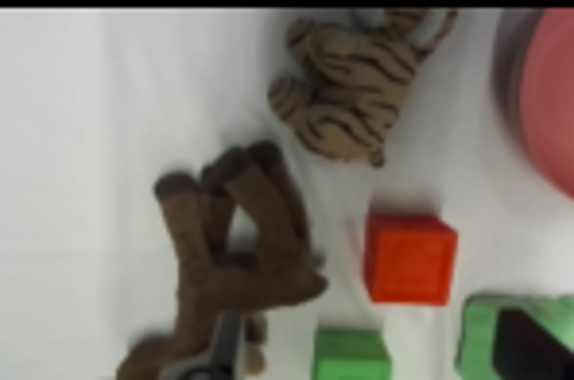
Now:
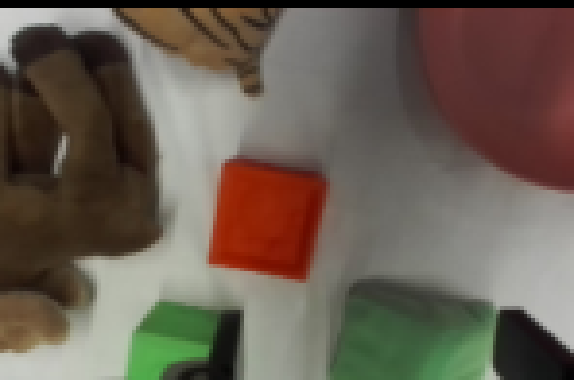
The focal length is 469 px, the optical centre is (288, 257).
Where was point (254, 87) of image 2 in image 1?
[379, 161]
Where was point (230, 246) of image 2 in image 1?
[387, 287]
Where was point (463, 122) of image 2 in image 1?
[553, 172]
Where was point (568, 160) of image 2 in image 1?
out of view
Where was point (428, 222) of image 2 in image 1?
[522, 242]
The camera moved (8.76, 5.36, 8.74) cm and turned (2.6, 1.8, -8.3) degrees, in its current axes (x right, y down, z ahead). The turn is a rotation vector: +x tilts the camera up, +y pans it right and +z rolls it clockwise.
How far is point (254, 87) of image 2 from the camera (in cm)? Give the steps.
Same point in image 1: (379, 161)
Lens distortion: small
With the camera's turn undone = (379, 161) rotated by (-2.6, -1.8, 8.3) degrees = (374, 196)
Parallax in x = 374 - 254 = 120 px
Pixels from centre = 374 - 288 = 86 px
Depth = (focal length × move right - pixels from centre × move ahead) / parallax = (469 × 8.76 - 86 × 8.74) / 120 = (4108.44 - 751.64) / 120 = 3356.8 / 120 = 28.0 cm
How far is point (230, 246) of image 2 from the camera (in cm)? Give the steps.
Same point in image 1: (387, 287)
Lens distortion: small
With the camera's turn undone = (387, 287) rotated by (-2.6, -1.8, 8.3) degrees = (365, 321)
Parallax in x = 365 - 230 = 135 px
Pixels from centre = 365 - 288 = 77 px
Depth = (focal length × move right - pixels from centre × move ahead) / parallax = (469 × 8.76 - 77 × 8.74) / 135 = (4108.44 - 672.98) / 135 = 3435.46 / 135 = 25.4 cm
